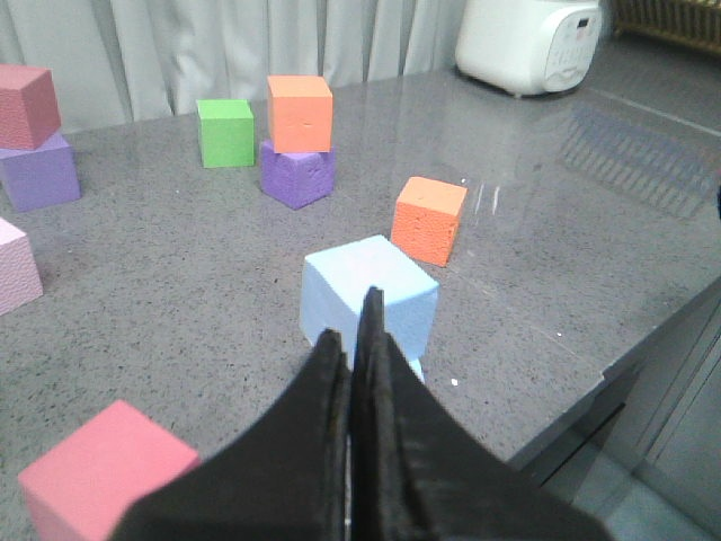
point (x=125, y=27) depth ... 0.682 metres
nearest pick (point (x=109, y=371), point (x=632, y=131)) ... point (x=109, y=371)
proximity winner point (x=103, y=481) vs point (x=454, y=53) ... point (x=103, y=481)
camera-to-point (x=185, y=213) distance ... 0.579 metres
